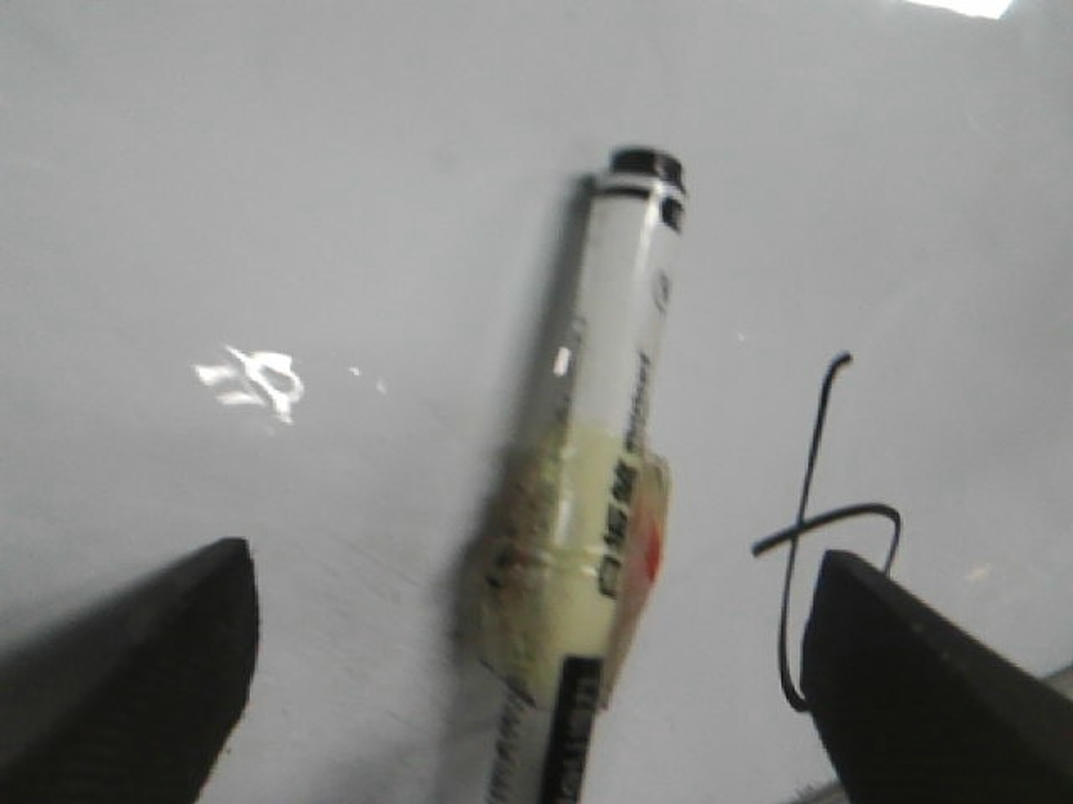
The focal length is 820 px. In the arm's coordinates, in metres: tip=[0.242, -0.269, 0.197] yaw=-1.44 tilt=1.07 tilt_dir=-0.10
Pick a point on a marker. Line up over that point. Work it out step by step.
Marker: pixel (621, 421)
Spot straight below the gripper: (434, 687)
Error right in the picture ≈ 0.012 m
Error up in the picture ≈ 0.031 m
Picture right, in the arm's axes = (cos(yaw), sin(yaw)) = (cos(-1.44), sin(-1.44)) = (0.130, -0.991)
Picture up, in the arm's axes = (-sin(yaw), cos(yaw)) = (0.991, 0.130)
Move = error right * picture right + error up * picture up = 0.012 * (0.130, -0.991) + 0.031 * (0.991, 0.130) = (0.032, -0.008) m
New position = tip + move = (0.242, -0.269) + (0.032, -0.008) = (0.274, -0.277) m
Length of the move = sqrt(0.032^2 + (-0.008)^2) = 0.033 m
Lined up to begin with (within 0.02 m)? 0.033 >= 0.02, so no
